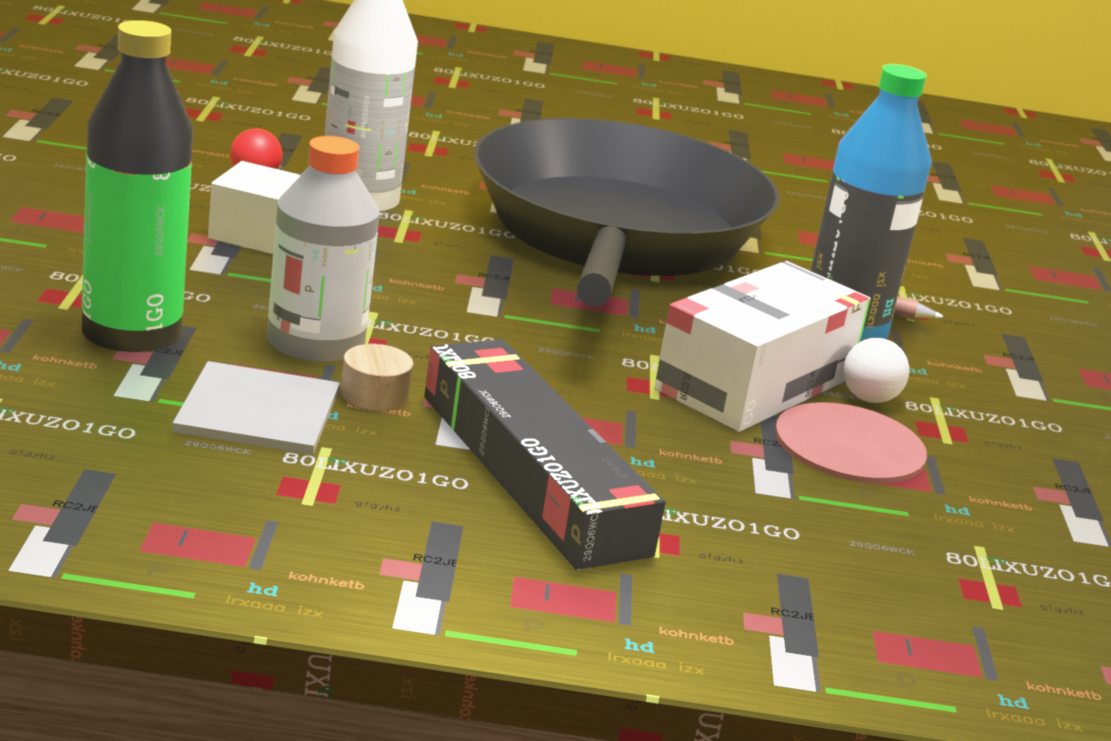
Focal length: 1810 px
Looking through the camera, the pan @ (622, 194) is about 147 centimeters away.
Out of the bottle @ (323, 257) and point (502, 201), closest to the camera is the bottle @ (323, 257).
The z-distance from the camera to the ball @ (876, 370) is 118 centimeters.
Looking at point (660, 432) and point (798, 689), what sits nearer the lens is point (798, 689).
The estimated depth of the cylinder @ (376, 377) from the camera is 108 centimeters.
Point (608, 425) sits 112 centimeters from the camera.
